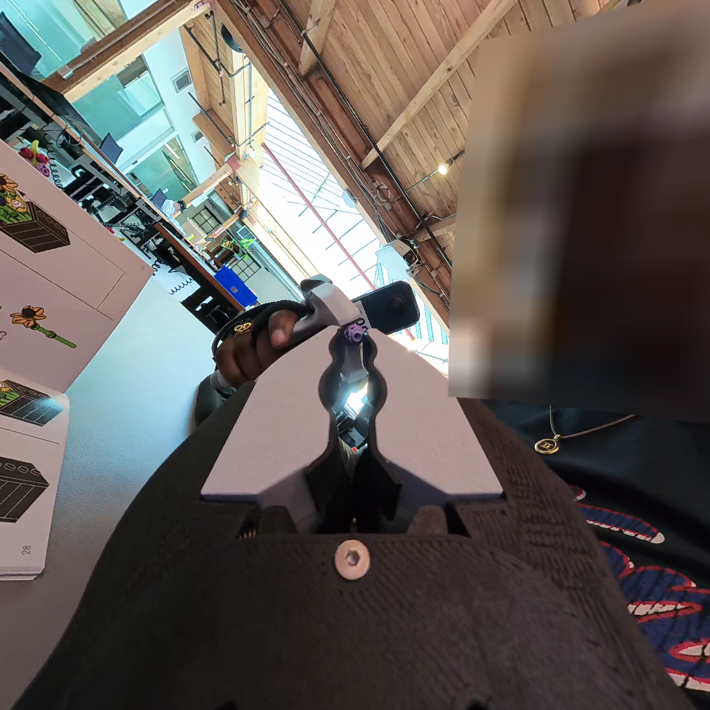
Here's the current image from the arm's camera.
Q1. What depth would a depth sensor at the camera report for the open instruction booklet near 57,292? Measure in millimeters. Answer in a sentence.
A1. The distance between the lens and the open instruction booklet near 57,292 is 161 millimeters.

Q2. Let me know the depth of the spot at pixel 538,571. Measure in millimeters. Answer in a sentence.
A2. The depth of the spot at pixel 538,571 is 51 millimeters.

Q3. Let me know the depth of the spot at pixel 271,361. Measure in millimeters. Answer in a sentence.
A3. The estimated depth of the spot at pixel 271,361 from the camera is 209 millimeters.

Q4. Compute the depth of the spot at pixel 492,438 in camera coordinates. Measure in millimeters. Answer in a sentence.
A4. The camera sees the spot at pixel 492,438 at a depth of 76 millimeters.

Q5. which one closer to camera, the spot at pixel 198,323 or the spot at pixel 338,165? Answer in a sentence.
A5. Out of the spot at pixel 198,323 and the spot at pixel 338,165, closest to the camera is the spot at pixel 198,323.

